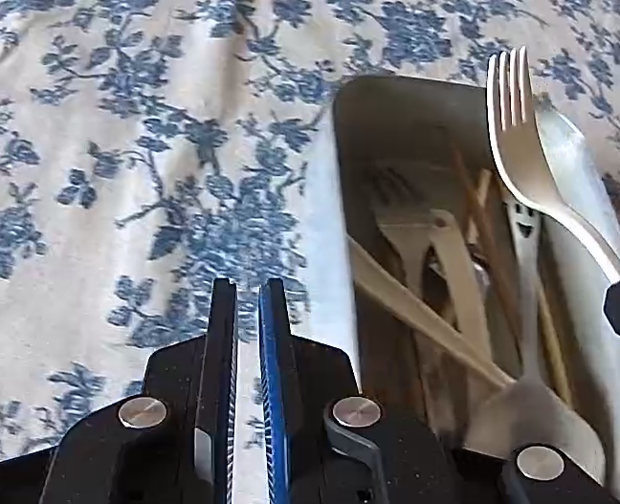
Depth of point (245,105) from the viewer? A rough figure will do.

283 millimetres

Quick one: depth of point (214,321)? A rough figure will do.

108 millimetres

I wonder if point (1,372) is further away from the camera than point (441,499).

yes

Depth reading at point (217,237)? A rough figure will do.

241 millimetres

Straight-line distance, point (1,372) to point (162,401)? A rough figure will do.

139 millimetres

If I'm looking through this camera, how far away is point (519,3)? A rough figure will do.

403 millimetres

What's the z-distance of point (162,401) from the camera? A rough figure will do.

84 millimetres

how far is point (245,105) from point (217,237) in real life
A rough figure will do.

78 millimetres

